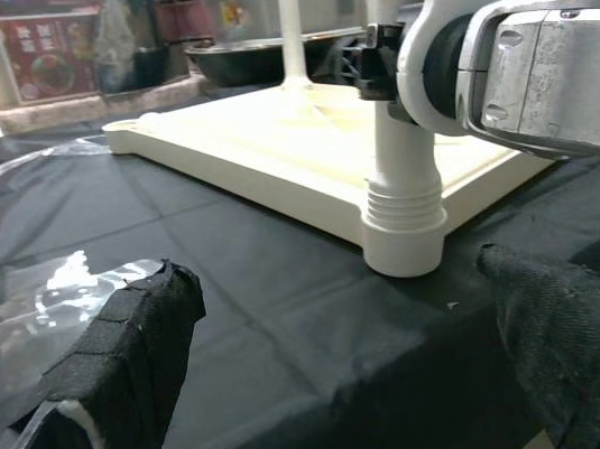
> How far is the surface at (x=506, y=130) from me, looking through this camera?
about 17.1 cm
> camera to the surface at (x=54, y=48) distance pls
about 106.1 cm
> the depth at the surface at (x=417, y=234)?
about 27.6 cm
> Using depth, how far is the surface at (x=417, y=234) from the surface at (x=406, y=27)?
about 11.9 cm
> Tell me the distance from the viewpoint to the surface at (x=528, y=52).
about 15.7 cm
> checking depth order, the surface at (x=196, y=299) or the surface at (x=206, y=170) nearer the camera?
the surface at (x=196, y=299)
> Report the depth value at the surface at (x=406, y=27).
about 21.4 cm
